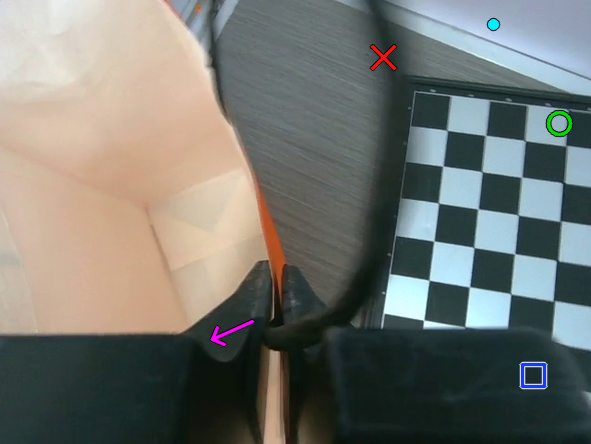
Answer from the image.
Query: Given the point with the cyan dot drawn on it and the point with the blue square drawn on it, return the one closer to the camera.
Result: point with the blue square drawn on it
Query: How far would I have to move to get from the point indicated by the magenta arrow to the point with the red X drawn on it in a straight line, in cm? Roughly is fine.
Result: 41
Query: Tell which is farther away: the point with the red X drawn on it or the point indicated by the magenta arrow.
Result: point with the red X drawn on it
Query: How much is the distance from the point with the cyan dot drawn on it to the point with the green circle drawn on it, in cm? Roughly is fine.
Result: 12
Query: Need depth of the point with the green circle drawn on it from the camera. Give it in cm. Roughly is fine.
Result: 38
